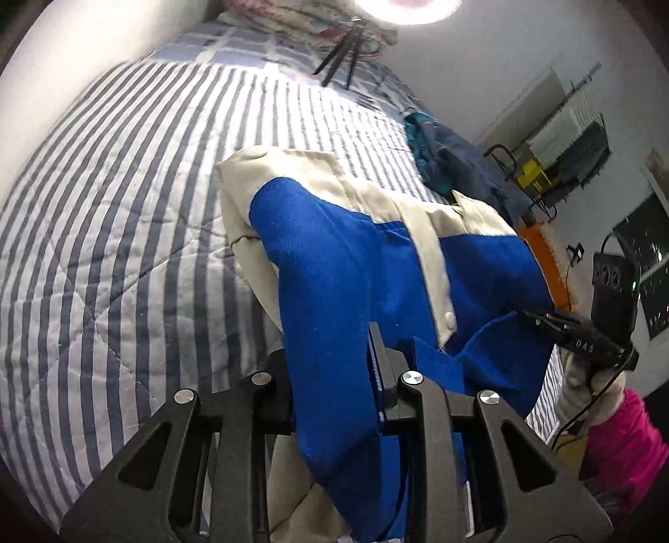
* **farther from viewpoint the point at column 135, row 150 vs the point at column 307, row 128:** The point at column 307, row 128
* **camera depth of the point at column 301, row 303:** 8.9 centimeters
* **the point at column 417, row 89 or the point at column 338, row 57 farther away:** The point at column 417, row 89
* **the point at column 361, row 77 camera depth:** 71.9 centimeters
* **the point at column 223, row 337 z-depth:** 15.4 centimeters
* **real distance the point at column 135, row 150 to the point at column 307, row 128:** 24.3 centimeters
